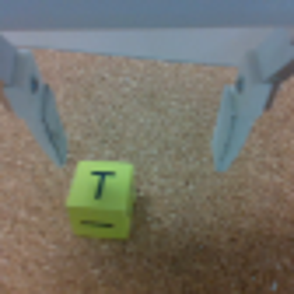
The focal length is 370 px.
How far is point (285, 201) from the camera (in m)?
0.251
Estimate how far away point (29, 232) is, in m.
0.235
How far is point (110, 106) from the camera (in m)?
0.314
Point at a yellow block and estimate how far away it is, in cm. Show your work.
Position in the image: (106, 197)
Opposite edges: (101, 162), (101, 236)
Apparent size = 236 - 162 = 74 px
True size ≈ 4.5 cm
Depth = focal length · true size / apparent size = 370 · 4.5 / 74 = 22.5 cm
